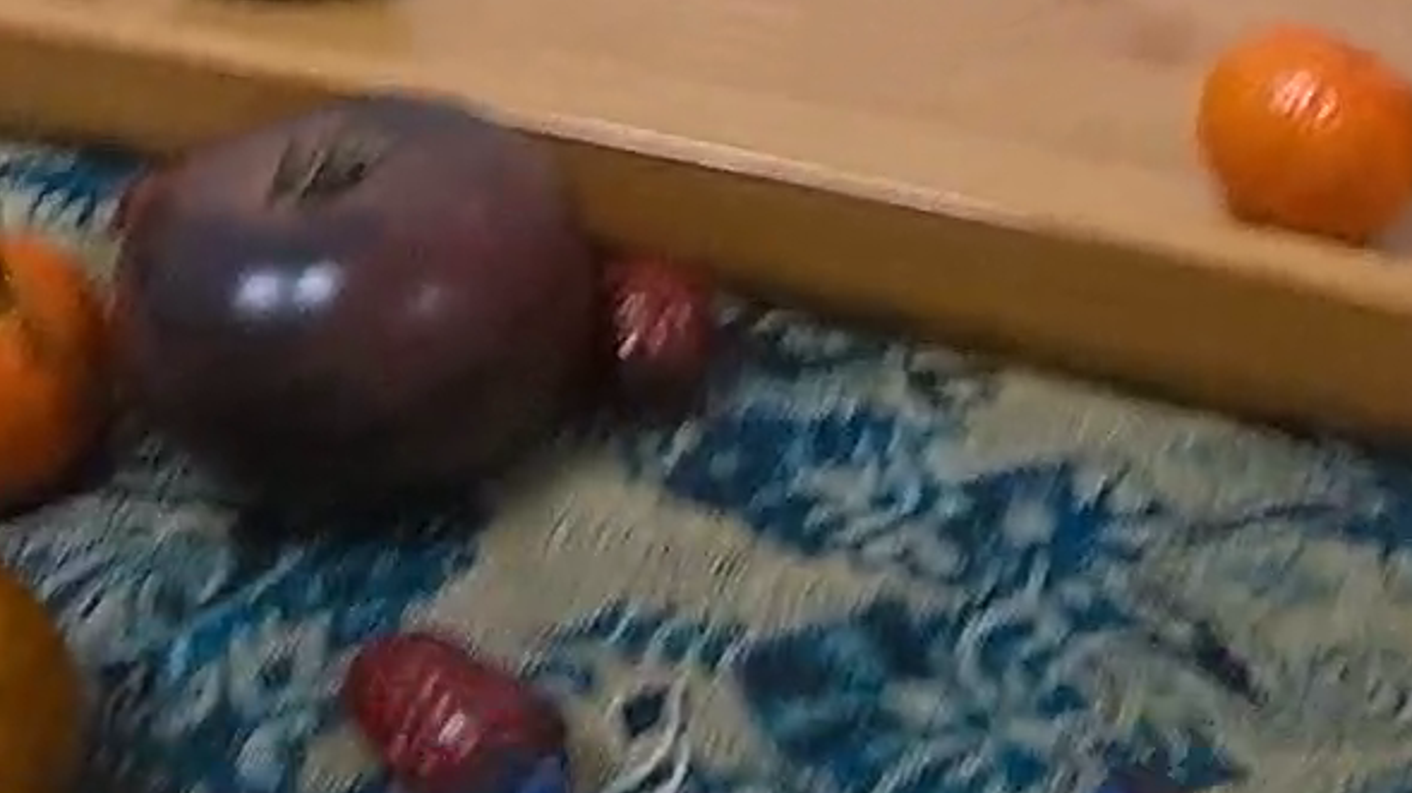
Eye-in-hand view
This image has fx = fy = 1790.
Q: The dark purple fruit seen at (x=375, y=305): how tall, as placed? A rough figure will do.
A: In this pose, the height of the dark purple fruit seen at (x=375, y=305) is 4 centimetres.
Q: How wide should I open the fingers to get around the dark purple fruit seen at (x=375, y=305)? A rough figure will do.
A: The estimated width of the dark purple fruit seen at (x=375, y=305) is 7 centimetres.
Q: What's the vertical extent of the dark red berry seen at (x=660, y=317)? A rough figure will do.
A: As it sits, the dark red berry seen at (x=660, y=317) is 2 centimetres tall.
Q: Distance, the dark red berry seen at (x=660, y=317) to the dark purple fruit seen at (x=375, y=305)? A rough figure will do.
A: The dark purple fruit seen at (x=375, y=305) lies at a distance from the dark red berry seen at (x=660, y=317) of about 4 centimetres.
